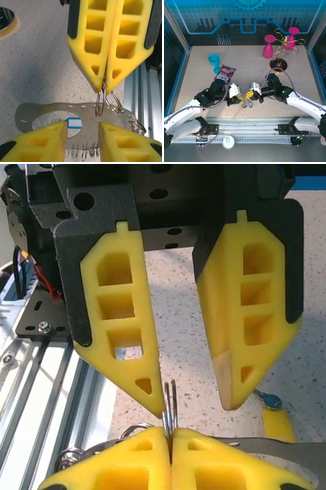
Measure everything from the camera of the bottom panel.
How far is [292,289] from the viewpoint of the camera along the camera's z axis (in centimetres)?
11.2

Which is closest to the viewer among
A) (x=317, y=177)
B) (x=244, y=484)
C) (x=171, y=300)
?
(x=244, y=484)

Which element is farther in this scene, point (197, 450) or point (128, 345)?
point (128, 345)

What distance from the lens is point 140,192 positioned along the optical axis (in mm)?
119

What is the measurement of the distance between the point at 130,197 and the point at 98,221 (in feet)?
0.042

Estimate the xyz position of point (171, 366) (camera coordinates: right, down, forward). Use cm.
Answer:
(0.9, 4.0, 35.3)

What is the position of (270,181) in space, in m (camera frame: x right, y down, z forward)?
(0.034, -0.047, 0.109)

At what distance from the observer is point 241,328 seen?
112 millimetres

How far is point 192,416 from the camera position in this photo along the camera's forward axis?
1.034 feet

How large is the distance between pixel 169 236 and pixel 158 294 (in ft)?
0.903

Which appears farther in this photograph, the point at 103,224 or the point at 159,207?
the point at 159,207

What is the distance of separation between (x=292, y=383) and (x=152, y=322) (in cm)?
26.3

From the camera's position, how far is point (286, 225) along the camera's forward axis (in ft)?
0.359

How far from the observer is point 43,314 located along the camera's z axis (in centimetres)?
39.9

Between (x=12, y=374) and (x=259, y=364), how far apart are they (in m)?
0.306

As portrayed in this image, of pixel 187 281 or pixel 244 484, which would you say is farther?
pixel 187 281

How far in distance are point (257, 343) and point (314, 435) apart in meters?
0.221

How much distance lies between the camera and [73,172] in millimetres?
107

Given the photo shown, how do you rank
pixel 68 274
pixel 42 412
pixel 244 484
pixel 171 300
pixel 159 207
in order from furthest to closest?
pixel 171 300, pixel 42 412, pixel 159 207, pixel 68 274, pixel 244 484

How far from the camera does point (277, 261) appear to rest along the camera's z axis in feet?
0.362

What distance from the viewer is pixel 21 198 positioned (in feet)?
1.042

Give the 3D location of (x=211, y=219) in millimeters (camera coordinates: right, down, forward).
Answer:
(18, -39, 125)

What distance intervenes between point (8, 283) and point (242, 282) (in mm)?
417
